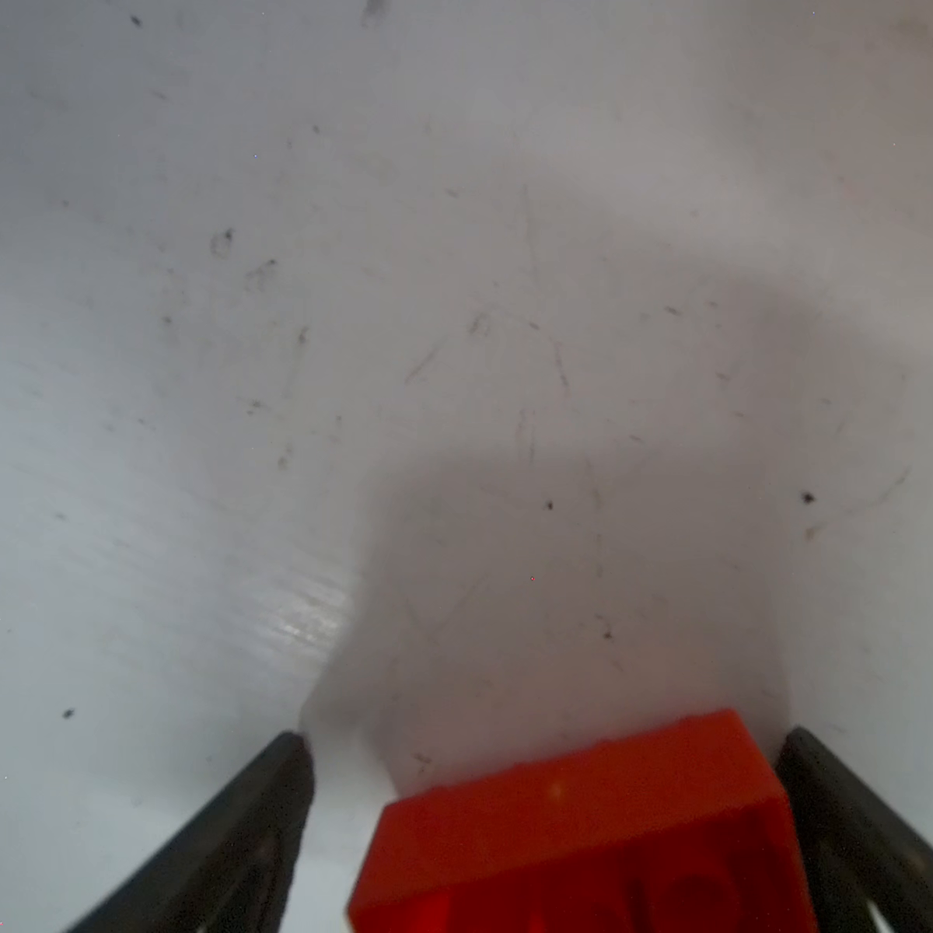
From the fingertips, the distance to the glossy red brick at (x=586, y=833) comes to 2 cm.
